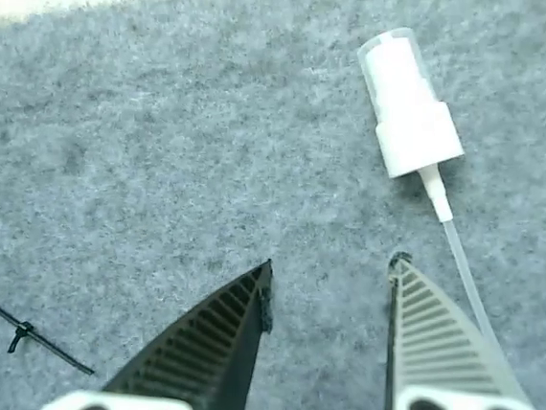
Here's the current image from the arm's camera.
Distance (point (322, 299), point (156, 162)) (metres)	0.079
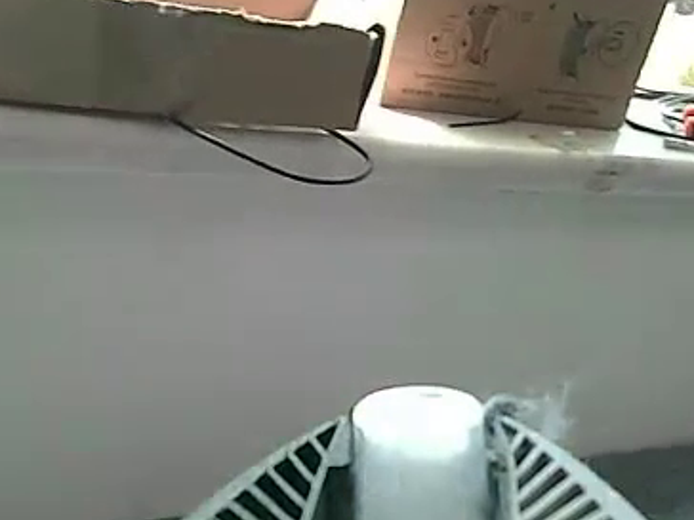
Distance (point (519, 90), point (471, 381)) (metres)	0.201
